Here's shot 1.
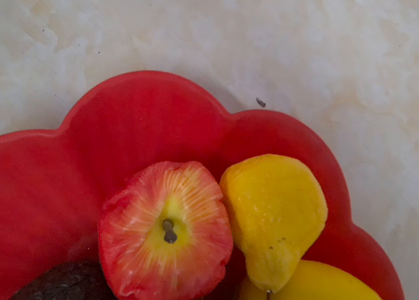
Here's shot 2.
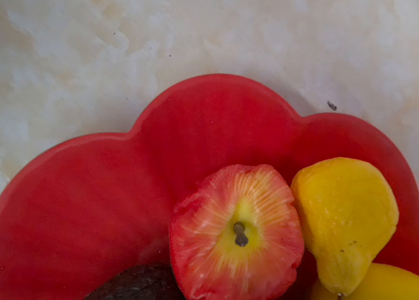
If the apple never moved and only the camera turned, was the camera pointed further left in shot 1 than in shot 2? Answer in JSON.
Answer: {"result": "no"}
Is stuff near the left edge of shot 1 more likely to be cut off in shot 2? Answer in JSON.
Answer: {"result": "no"}
